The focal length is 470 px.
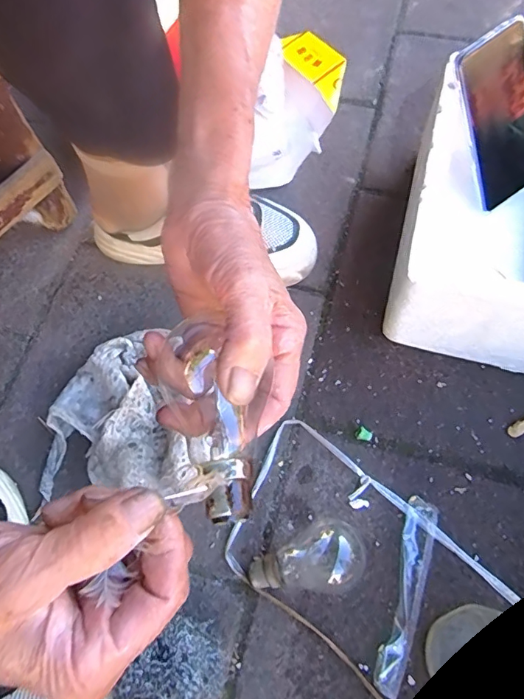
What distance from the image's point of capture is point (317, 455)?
0.45 metres

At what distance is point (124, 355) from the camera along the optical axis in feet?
1.52

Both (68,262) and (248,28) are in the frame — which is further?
(68,262)

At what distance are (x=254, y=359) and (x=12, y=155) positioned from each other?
1.309 ft

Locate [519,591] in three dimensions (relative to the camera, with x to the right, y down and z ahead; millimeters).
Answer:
(219, 205, 406)

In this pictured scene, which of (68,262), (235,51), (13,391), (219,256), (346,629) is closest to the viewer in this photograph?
(219,256)

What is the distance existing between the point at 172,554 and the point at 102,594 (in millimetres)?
32

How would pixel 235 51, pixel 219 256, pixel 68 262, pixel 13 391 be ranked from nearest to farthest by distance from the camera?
pixel 219 256
pixel 235 51
pixel 13 391
pixel 68 262

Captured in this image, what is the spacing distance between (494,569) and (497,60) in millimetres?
460

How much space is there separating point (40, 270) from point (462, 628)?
21.61 inches

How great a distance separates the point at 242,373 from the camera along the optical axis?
0.664 feet

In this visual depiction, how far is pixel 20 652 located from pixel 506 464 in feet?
1.38

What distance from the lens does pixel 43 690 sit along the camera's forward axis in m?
0.17

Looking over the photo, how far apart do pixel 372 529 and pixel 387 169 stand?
0.42 metres

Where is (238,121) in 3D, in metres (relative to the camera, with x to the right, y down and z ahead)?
(-0.013, -0.121, 0.250)

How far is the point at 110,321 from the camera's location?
0.51 m

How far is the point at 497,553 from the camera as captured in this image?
1.369 feet

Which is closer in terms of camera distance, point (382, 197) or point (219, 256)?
point (219, 256)

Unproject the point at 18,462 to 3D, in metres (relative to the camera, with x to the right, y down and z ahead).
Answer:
(-0.237, 0.110, 0.457)

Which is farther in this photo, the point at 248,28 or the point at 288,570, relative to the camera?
the point at 288,570

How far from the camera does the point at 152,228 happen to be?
1.545 ft

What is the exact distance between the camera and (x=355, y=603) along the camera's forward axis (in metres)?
0.40

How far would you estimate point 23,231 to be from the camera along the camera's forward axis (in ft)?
1.86
